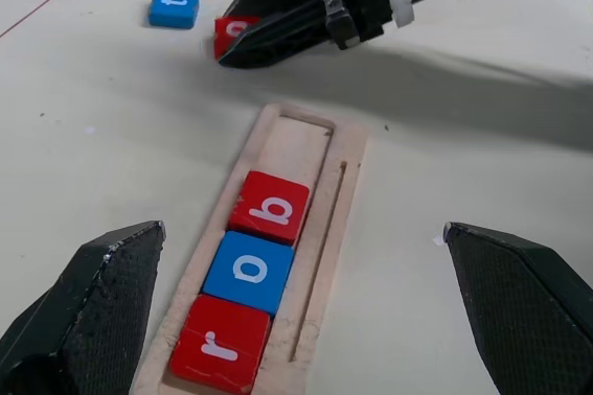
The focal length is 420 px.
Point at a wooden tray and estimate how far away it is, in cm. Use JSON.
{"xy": [337, 168], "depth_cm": 21.1}
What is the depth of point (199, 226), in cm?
19.0
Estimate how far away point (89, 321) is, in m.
0.065
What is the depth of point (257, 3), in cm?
25.3
